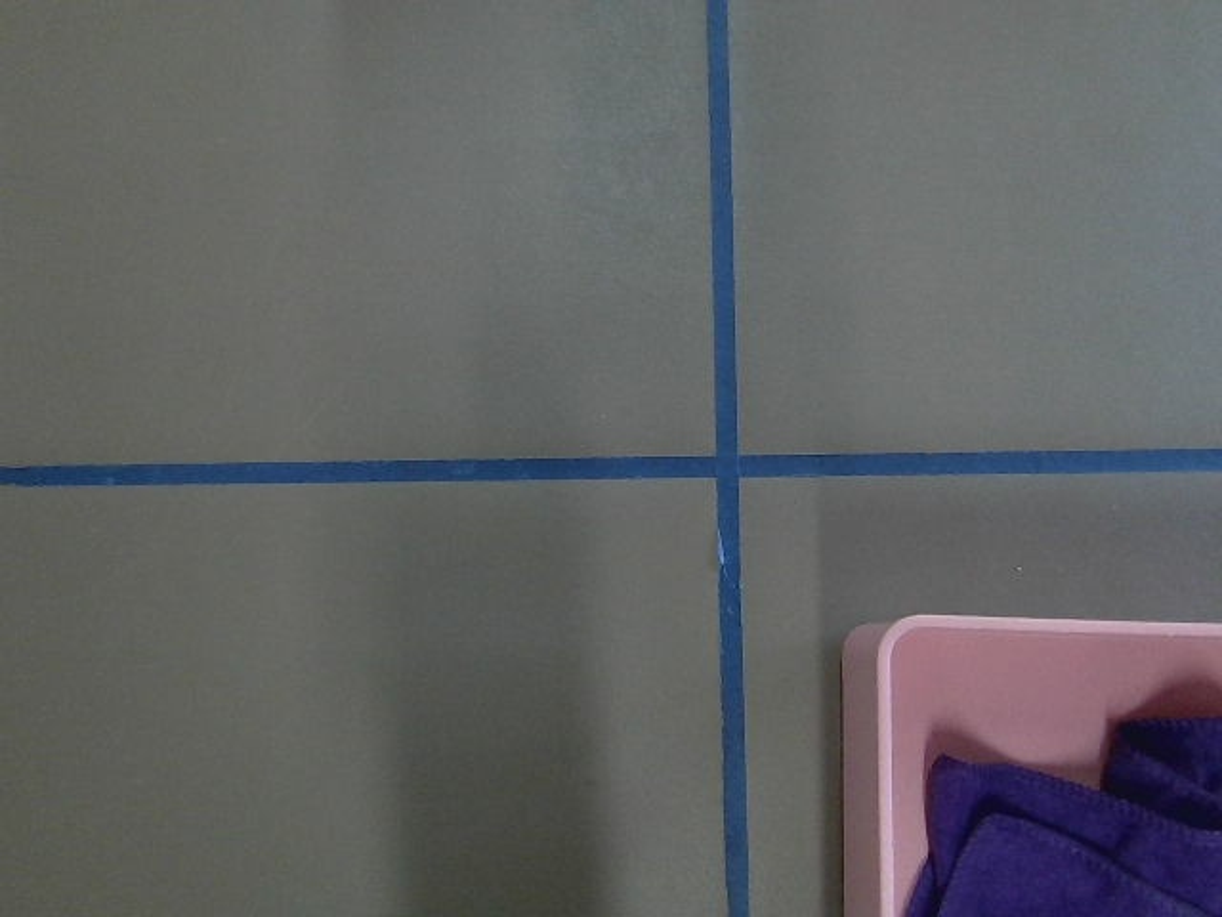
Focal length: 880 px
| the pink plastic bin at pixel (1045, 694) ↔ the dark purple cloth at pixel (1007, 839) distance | 0.063m |
